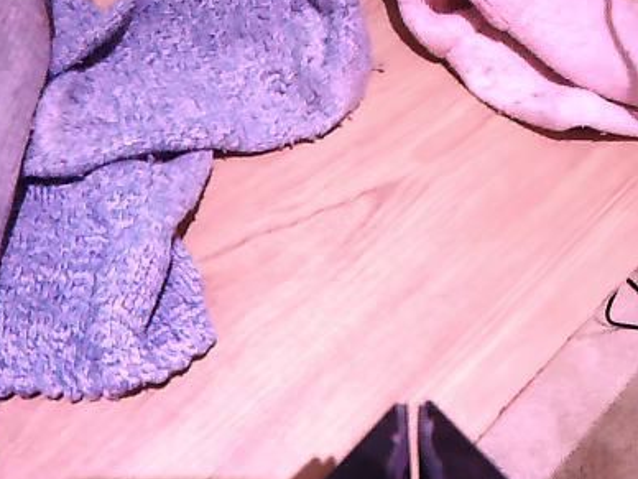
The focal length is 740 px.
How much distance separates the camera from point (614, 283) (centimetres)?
Along the camera's viewing axis, point (614, 283) is 29.6 cm out.
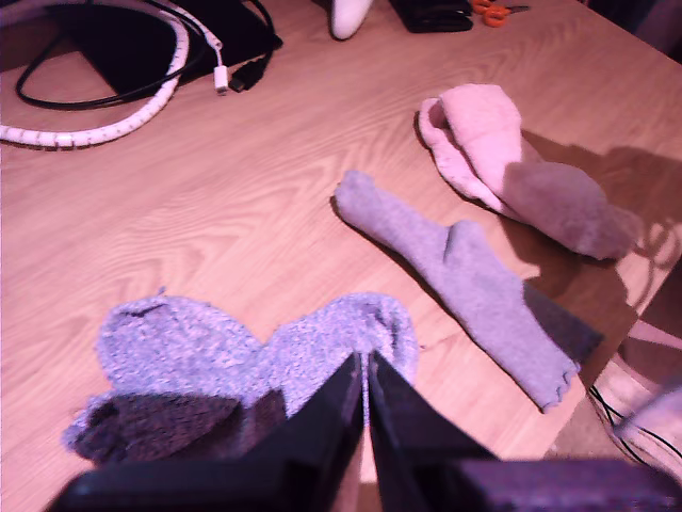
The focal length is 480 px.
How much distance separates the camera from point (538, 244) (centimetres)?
Along the camera's viewing axis, point (538, 244) is 43.4 cm out.
